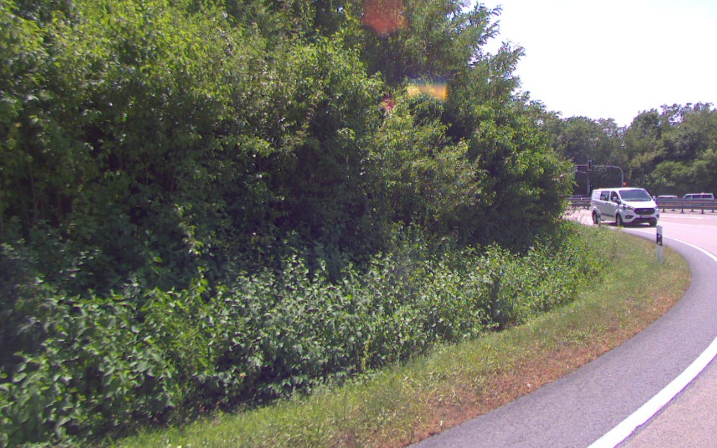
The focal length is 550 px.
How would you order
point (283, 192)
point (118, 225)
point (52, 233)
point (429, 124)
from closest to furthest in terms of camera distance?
point (52, 233) → point (118, 225) → point (283, 192) → point (429, 124)

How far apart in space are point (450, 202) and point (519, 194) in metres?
3.01

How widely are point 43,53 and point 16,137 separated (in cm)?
112

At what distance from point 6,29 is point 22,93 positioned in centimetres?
87

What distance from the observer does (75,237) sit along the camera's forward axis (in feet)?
19.6

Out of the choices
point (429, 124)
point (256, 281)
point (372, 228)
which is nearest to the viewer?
point (256, 281)

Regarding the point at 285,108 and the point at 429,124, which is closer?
the point at 285,108

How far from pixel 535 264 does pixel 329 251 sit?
15.2 feet

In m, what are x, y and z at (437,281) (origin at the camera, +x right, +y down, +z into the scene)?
(1.14, 0.78, 7.87)

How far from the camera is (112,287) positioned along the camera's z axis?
546 cm

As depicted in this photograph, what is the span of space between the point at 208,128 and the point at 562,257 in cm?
860

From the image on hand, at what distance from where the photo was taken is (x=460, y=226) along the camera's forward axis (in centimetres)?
1118

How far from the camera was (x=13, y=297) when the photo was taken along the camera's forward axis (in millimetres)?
4734

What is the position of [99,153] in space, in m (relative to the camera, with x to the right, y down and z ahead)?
(-3.15, -0.84, 6.88)

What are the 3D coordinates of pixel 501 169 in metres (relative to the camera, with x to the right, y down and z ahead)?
(3.07, -1.13, 11.55)

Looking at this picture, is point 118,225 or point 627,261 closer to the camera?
point 118,225

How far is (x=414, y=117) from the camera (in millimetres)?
10374

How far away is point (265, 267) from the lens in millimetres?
6178

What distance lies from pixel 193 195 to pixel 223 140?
101cm

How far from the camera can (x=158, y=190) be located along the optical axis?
7.57 meters

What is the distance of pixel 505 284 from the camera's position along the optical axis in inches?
356

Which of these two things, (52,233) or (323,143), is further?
(323,143)

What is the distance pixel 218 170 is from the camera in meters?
6.94
